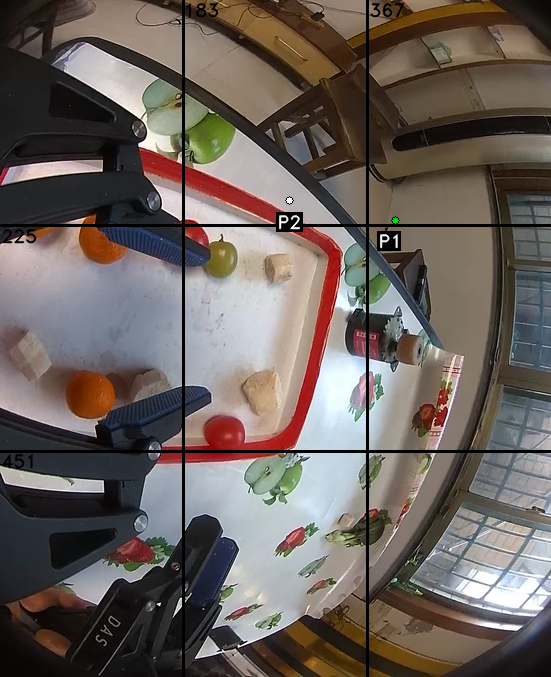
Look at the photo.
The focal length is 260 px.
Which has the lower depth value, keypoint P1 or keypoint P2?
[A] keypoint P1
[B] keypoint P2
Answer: B
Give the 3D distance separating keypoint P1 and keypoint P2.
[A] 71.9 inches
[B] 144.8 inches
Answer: A
